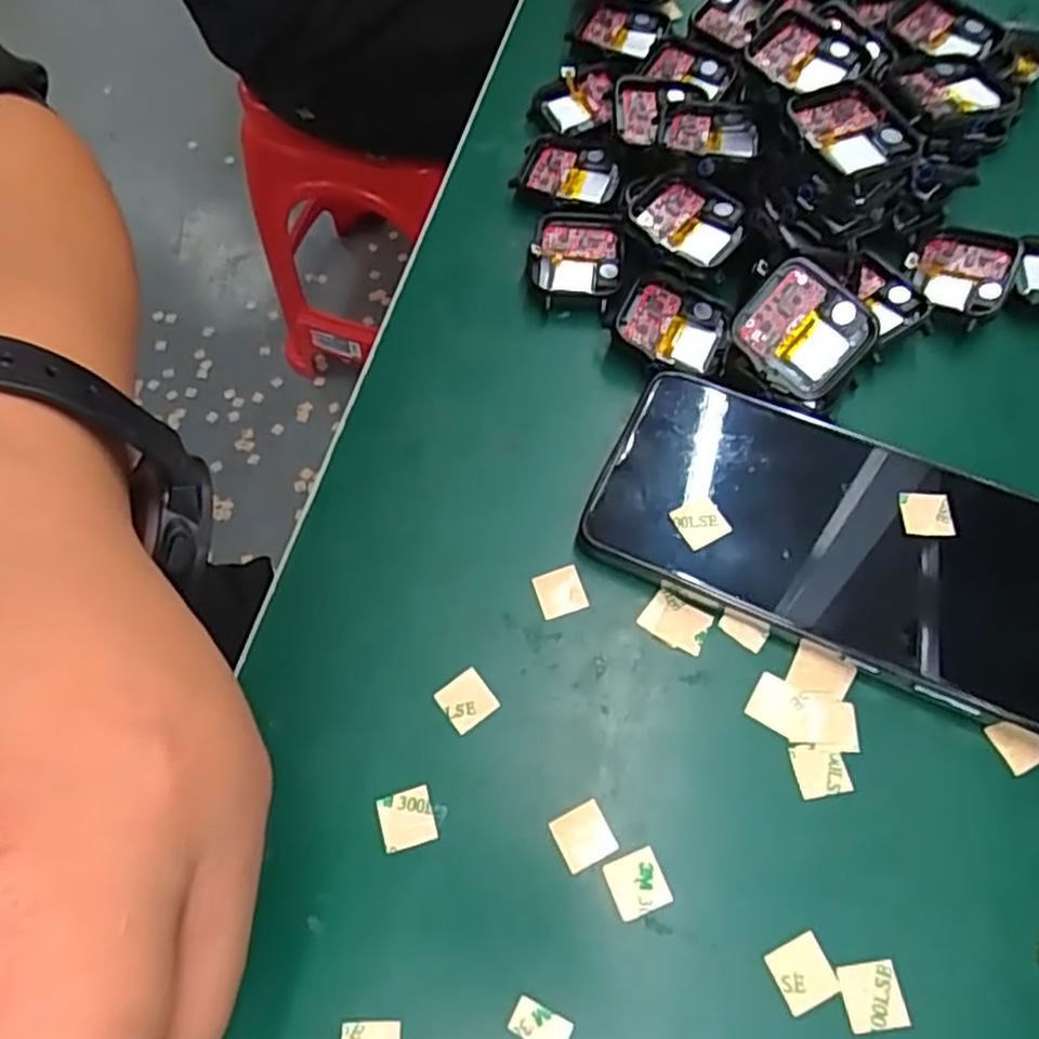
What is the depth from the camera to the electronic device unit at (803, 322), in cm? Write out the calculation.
Opposite edges: (754, 293), (848, 374)
Actual size parallel to the image plane ~ 4.4 cm
Size in the image = sqrt((848 - 754)**2 + (374 - 293)**2) = 124 px
Focal length ~ 760 px
Distance = focal length * actual size / size in the image = 760 * 4.4 / 124 = 27.0 cm
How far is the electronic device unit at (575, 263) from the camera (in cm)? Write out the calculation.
Opposite edges: (602, 217), (602, 313)
Actual size parallel to the image plane ~ 3.9 cm
Size in the image = 313 - 217 = 96 px
Distance = focal length * actual size / size in the image = 760 * 3.9 / 96 = 30.9 cm
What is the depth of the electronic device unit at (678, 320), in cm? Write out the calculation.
Opposite edges: (621, 304), (724, 350)
Actual size parallel to the image plane ~ 4.2 cm
Size in the image = sqrt((724 - 621)**2 + (350 - 304)**2) = 113 px
Distance = focal length * actual size / size in the image = 760 * 4.2 / 113 = 28.2 cm
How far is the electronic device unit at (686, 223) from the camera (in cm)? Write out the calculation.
Opposite edges: (639, 193), (738, 245)
Actual size parallel to the image plane ~ 4.3 cm
Size in the image = sqrt((738 - 639)**2 + (245 - 193)**2) = 112 px
Distance = focal length * actual size / size in the image = 760 * 4.3 / 112 = 29.2 cm
